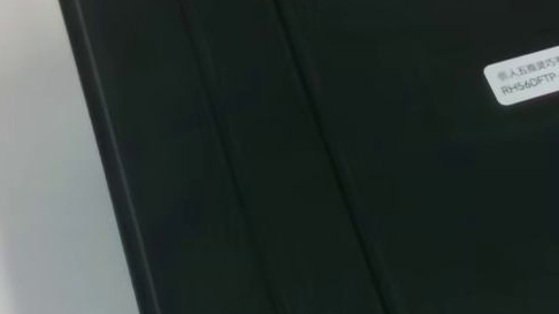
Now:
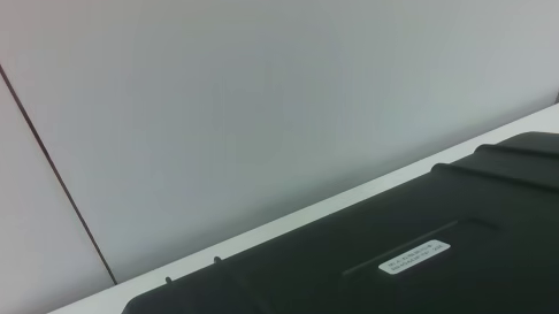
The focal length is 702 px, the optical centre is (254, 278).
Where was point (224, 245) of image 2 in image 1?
out of view
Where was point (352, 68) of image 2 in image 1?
out of view
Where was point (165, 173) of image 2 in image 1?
out of view
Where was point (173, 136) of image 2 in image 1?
out of view
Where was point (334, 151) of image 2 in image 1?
out of view
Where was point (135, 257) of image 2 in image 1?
out of view
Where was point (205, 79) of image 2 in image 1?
out of view
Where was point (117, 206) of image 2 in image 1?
out of view
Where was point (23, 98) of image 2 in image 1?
out of view
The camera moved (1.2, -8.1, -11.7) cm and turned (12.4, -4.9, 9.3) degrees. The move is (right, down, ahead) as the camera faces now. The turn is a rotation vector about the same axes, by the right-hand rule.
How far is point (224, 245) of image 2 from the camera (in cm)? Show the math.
Same point in image 1: out of view, so can't triangulate
Depth by eye ≈ 58.0 cm
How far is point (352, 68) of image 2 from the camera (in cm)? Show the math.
Same point in image 1: out of view, so can't triangulate
Depth by eye ≈ 52.3 cm
